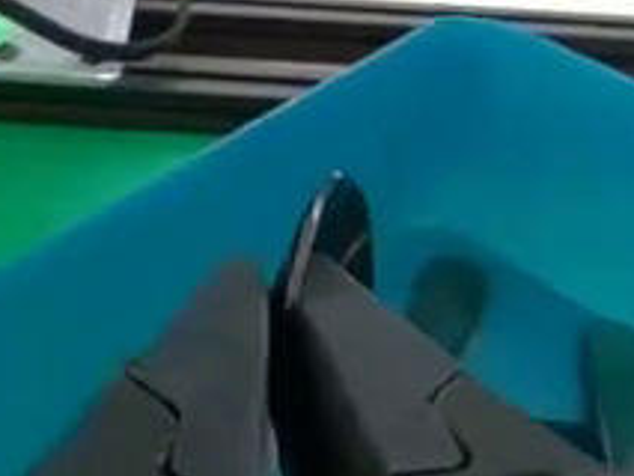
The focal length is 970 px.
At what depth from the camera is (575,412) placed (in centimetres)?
26.5

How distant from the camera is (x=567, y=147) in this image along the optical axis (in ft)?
0.966

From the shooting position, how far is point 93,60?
32.3 cm

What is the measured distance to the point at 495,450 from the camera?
0.222 ft

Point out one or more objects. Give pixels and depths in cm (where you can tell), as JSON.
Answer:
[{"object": "dark teal bin", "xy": [93, 310], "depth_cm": 20.7}, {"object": "dark grey spoon", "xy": [322, 227]}]

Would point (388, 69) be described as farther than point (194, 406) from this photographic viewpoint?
Yes

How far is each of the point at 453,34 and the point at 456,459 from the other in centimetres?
22.2

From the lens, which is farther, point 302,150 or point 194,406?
point 302,150

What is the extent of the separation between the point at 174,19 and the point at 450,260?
0.460 ft

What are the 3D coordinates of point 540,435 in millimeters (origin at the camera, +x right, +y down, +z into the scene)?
(15, 13, 70)

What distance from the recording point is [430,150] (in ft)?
0.960

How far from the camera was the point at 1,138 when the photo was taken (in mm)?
318

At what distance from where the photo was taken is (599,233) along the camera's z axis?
0.294 meters

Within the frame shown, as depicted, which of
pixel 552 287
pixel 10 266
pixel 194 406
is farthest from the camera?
pixel 552 287

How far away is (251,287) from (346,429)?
24 mm

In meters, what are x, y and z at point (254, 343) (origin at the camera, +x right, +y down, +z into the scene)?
(-0.006, 0.009, 0.083)

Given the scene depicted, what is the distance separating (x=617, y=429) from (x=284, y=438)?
18.4 cm

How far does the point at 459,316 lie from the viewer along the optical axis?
0.281 m
